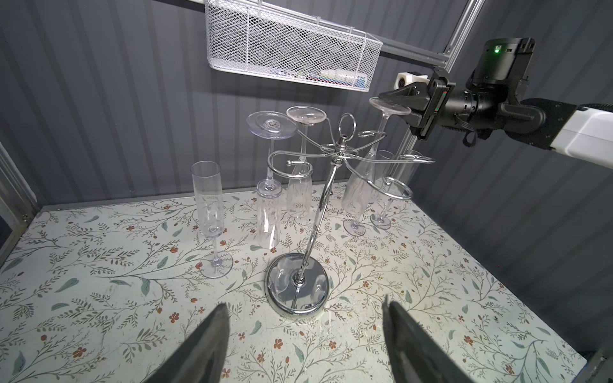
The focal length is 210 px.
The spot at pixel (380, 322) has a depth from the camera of 467 mm.
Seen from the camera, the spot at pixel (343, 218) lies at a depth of 701 mm.
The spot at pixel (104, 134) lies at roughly 510 mm from the camera.
